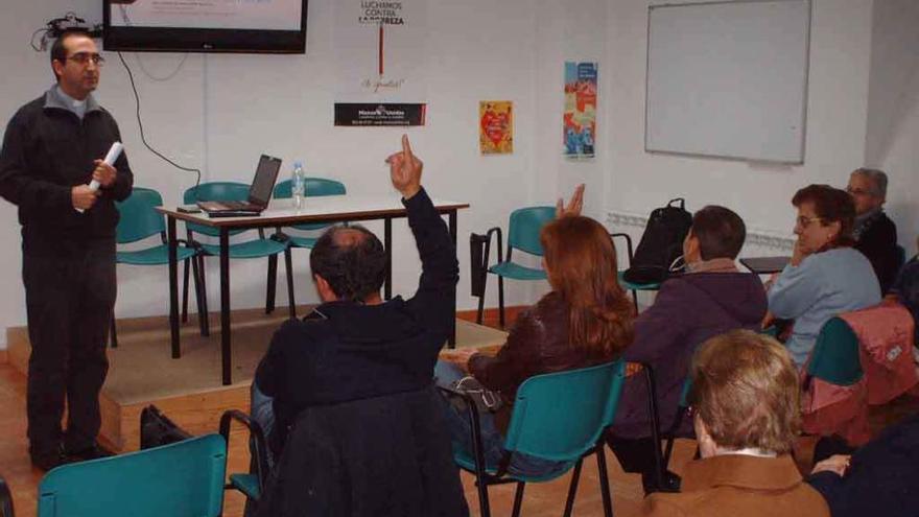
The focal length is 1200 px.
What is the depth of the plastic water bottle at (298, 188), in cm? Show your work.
Opposite edges: (297, 162), (298, 208)
Physical size: about 23.5 cm
Apparent size = sqrt((298 - 297)^2 + (208 - 162)^2) = 46 px
Depth = focal length * physical size / apparent size = 1200 * 23.5 / 46 = 613.0 cm
